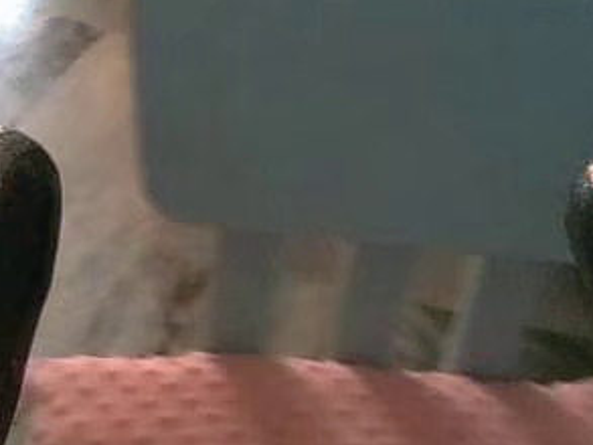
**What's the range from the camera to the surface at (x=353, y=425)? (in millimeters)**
I'd say 555 millimetres.

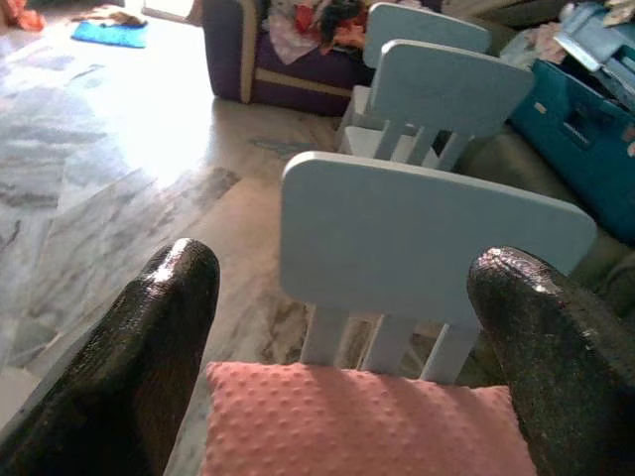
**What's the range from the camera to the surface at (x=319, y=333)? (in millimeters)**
I'd say 539 millimetres.

